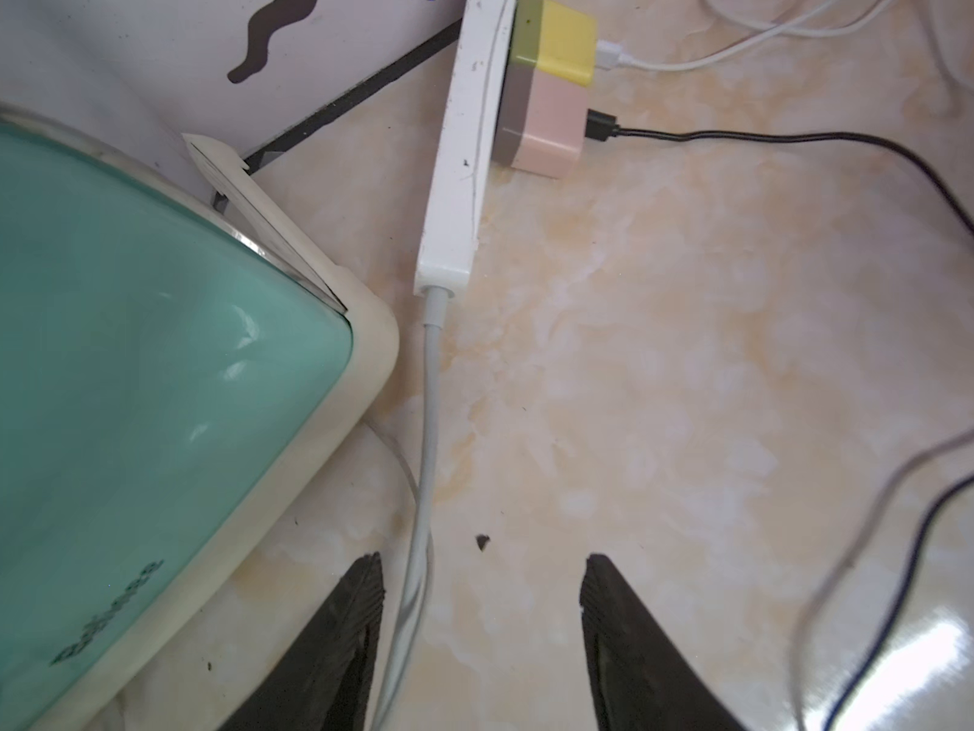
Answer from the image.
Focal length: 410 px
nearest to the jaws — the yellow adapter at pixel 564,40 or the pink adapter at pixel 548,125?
The pink adapter — that one's closer.
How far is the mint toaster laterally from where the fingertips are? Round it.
Estimate: 0.09 metres to the left.
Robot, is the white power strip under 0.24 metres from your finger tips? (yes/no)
yes
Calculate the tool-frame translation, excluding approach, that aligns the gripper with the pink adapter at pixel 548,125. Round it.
To center the pink adapter at pixel 548,125 on the tool axis, the gripper moves 0.04 metres to the right and 0.09 metres up.
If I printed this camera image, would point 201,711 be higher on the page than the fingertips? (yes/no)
No.
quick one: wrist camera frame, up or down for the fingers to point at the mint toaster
Shift up, then it points at the mint toaster.
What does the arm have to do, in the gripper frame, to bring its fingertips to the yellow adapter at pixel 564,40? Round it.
Go 0.05 metres to the right, 0.13 metres up and 0.20 metres forward.
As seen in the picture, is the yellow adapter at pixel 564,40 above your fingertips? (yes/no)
Yes.
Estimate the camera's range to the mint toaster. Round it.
Close to 0.09 metres.
